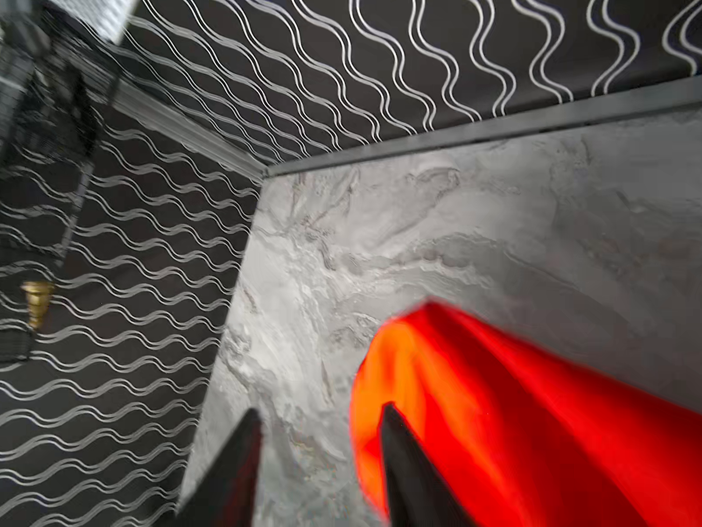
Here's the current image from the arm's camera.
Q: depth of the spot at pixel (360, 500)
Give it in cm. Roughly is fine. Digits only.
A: 32
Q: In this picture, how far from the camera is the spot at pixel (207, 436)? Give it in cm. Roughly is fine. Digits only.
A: 52
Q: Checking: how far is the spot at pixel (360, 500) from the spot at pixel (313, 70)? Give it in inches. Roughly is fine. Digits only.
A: 18
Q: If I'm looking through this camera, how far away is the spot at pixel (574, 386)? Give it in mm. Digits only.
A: 190
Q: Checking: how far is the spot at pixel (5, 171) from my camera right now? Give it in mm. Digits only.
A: 360
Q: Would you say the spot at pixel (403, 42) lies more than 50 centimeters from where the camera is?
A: no
